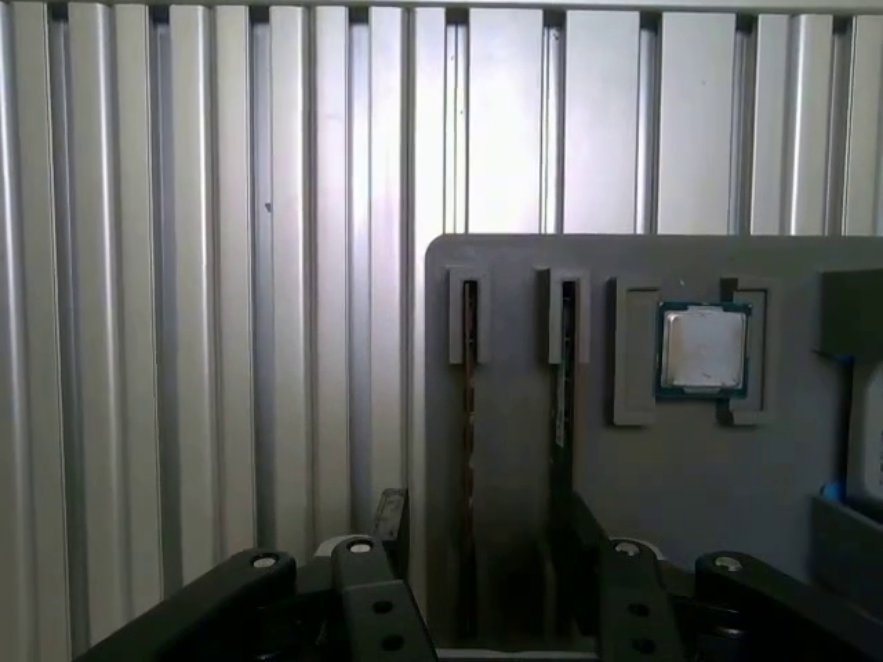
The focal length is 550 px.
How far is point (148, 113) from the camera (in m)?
0.217
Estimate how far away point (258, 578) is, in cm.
9.6
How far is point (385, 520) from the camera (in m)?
0.127
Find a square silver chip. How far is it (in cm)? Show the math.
Location: (704, 337)
Edges: (701, 393), (704, 306)
Span in the image = √((704 - 701)² + (393 - 306)²) = 87 px
Real span ≈ 3.3 cm
Distance = focal length · real span / span in the image = 550 · 3.3 / 87 = 20.9 cm
